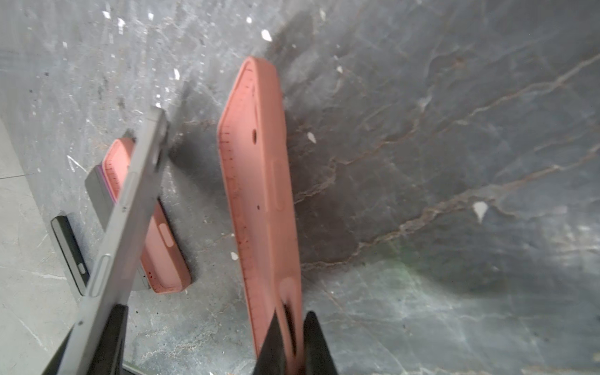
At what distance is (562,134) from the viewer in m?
0.08

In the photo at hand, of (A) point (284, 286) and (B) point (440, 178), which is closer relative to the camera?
(A) point (284, 286)

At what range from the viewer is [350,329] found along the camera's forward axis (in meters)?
0.14

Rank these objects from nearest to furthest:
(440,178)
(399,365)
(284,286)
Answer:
(284,286), (440,178), (399,365)

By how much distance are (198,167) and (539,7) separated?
191mm

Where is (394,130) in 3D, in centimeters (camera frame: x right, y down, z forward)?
(4.1, -2.3, 10.4)

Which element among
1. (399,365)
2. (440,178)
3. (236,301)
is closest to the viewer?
(440,178)

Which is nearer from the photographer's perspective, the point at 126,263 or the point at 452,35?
the point at 452,35

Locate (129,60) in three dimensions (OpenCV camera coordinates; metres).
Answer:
(-0.147, -0.103, 0.198)

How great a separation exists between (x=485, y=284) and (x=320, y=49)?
12.1 centimetres

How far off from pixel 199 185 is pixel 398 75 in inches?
6.15

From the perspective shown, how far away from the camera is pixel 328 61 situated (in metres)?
0.11

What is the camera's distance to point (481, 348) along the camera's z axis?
0.11 m

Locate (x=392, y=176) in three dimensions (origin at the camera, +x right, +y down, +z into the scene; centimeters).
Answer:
(4.2, -0.5, 10.9)

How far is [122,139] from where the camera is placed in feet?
0.72

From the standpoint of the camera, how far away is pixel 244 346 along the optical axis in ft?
0.67

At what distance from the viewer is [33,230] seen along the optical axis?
57.8cm

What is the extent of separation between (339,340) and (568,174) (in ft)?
0.43

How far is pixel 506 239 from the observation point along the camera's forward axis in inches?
3.64

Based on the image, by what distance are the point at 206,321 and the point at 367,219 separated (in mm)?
199

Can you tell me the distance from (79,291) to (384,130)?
63.0cm

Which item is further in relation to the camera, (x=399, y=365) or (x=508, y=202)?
(x=399, y=365)

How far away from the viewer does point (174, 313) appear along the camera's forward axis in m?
0.26
